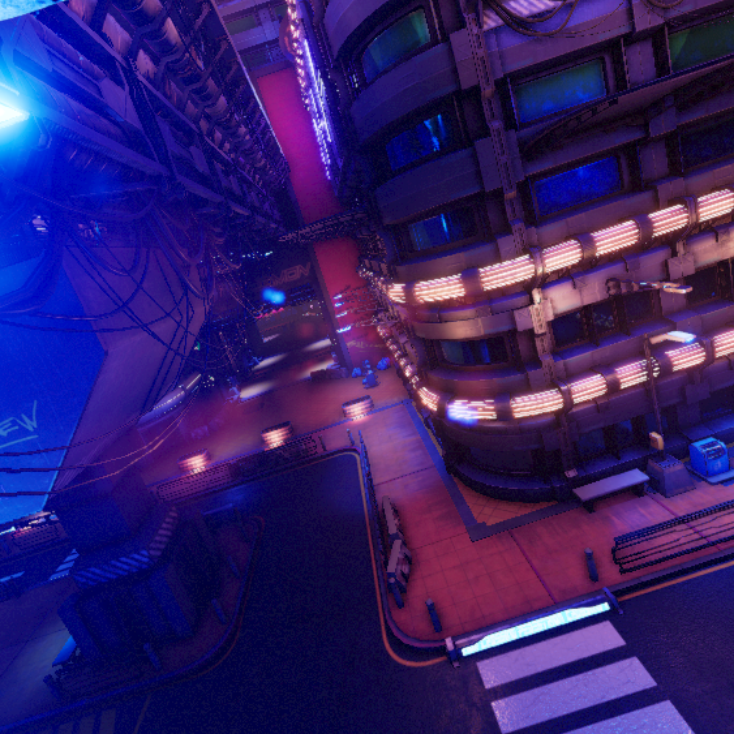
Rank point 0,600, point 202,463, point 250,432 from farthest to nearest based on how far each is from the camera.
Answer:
point 250,432 > point 202,463 > point 0,600

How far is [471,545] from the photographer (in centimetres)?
1563

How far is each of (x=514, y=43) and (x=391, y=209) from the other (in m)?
5.95

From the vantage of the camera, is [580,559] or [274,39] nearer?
[580,559]

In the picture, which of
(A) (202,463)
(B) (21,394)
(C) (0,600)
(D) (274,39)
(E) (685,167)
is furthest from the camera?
(D) (274,39)

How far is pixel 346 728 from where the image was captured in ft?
37.4

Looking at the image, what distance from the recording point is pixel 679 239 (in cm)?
1369

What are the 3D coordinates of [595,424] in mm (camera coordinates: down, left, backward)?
(2067, -8373, -15741)

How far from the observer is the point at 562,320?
1527cm

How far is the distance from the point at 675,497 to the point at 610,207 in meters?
10.1

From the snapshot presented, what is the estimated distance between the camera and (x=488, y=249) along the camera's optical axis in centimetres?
1365

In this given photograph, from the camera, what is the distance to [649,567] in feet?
42.1

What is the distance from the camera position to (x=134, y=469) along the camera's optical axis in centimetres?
1650

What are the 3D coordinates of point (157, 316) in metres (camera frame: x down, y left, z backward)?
(-1.75, 7.13, -13.86)

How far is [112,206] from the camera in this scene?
32.3 ft

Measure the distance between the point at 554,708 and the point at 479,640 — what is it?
2.28 meters

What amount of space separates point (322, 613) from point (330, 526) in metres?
4.63

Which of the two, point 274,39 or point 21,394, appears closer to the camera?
point 21,394

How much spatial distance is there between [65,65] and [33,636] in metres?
22.6

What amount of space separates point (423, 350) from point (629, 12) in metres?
12.7

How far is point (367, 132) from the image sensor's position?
14399 mm

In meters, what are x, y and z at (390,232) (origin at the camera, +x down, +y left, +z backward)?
(-5.33, -0.91, -16.26)

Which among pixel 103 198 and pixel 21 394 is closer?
pixel 103 198
